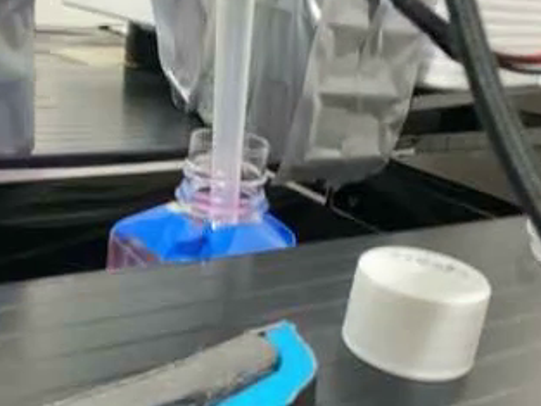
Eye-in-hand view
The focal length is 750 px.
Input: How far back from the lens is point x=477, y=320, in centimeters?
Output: 22.0 cm.
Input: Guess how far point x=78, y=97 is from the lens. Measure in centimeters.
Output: 51.8 cm.
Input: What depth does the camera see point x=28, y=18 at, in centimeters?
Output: 33.7 cm.
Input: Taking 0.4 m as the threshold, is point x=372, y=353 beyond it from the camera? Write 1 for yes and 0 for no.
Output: 0
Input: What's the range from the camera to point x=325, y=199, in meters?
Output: 0.864 m.
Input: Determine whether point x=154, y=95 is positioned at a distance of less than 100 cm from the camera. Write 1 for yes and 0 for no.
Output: 1
